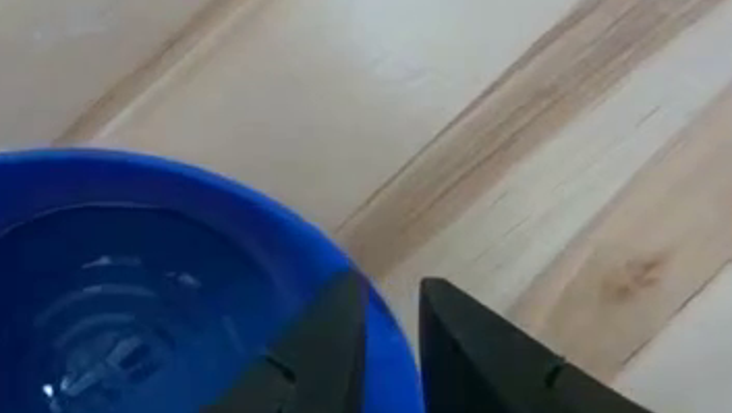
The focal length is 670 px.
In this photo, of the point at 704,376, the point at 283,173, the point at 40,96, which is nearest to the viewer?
the point at 40,96

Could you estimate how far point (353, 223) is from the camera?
16.9 cm

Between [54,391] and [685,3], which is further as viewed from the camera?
[685,3]

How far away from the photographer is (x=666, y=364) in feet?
0.709

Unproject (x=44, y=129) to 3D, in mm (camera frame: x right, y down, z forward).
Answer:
(-69, -17, 141)

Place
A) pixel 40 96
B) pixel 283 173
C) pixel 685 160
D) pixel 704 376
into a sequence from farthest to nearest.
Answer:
pixel 704 376, pixel 685 160, pixel 283 173, pixel 40 96

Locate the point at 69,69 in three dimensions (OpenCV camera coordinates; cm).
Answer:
(-6.3, -2.9, 13.9)

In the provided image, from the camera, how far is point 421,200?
173 millimetres

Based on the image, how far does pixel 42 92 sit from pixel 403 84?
3.19 inches

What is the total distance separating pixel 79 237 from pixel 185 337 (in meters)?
0.033

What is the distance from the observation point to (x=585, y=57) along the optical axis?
174 mm

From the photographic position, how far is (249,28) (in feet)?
0.483

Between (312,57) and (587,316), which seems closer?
(312,57)

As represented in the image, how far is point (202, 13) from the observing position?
14.3cm

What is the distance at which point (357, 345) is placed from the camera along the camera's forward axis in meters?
0.082

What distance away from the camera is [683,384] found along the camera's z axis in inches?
8.71

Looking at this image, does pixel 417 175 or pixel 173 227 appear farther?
pixel 417 175

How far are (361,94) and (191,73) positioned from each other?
0.130 ft

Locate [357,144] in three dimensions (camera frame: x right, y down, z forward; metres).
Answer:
(-0.002, -0.015, 0.163)

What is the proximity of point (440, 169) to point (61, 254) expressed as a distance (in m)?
0.092

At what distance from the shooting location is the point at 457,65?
164mm

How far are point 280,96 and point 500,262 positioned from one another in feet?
0.250

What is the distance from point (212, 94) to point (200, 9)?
0.019 meters
